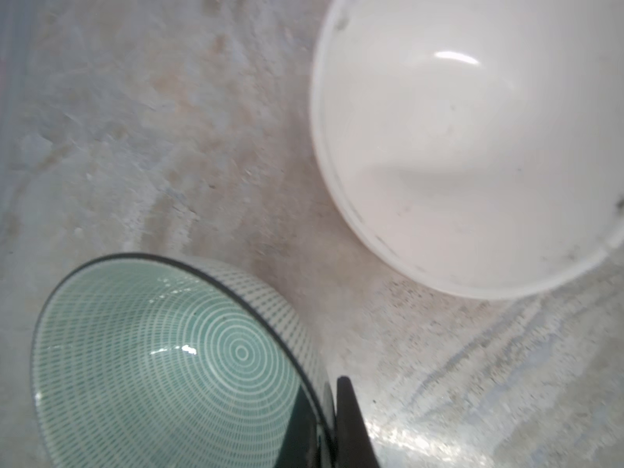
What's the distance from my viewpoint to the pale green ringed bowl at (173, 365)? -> 13.0 cm.
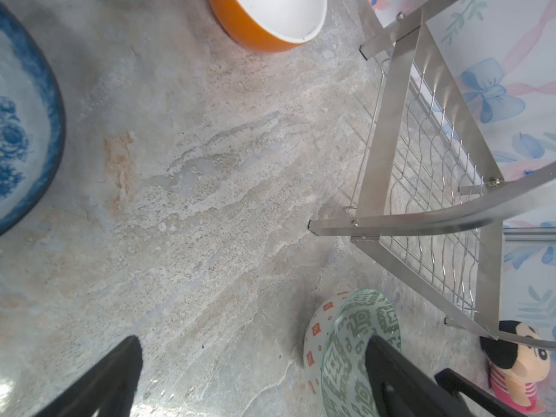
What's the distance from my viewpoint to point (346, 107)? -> 32.3 cm.
